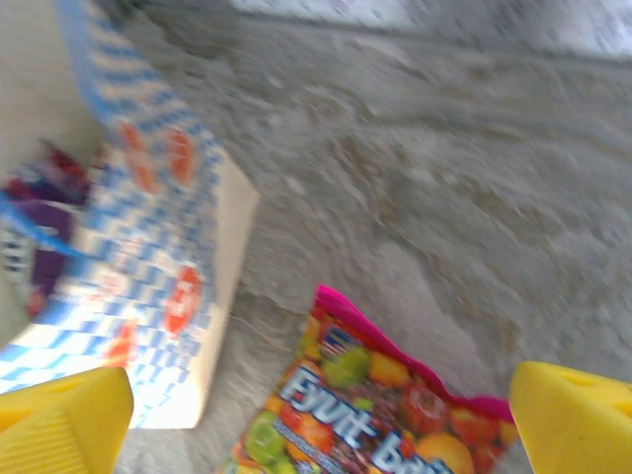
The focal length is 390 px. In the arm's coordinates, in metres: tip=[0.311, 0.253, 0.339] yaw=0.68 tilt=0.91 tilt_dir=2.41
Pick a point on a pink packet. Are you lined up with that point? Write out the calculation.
Pink packet: at (365, 415)
Spot straight below the gripper: (382, 410)
Error right in the picture: about -0.015 m
Error up in the picture: about -0.004 m
Picture right, in the arm's axes = (cos(yaw), sin(yaw)) = (cos(0.68), sin(0.68)) = (0.778, 0.629)
Picture up, in the arm's axes = (-sin(yaw), cos(yaw)) = (-0.629, 0.778)
Move = error right * picture right + error up * picture up = -0.015 * (0.778, 0.629) + (-0.004) * (-0.629, 0.778) = (-0.009, -0.013) m
New position = tip + move = (0.311, 0.253) + (-0.009, -0.013) = (0.302, 0.240) m
Length of the move = sqrt((-0.009)^2 + (-0.013)^2) = 0.016 m
Lined up (within 0.02 m)? 0.016 < 0.02, so yes
